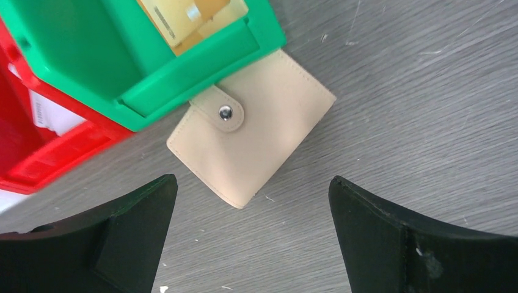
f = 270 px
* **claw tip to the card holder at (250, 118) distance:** 0.06 m
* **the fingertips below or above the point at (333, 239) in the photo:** above
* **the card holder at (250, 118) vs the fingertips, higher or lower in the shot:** higher
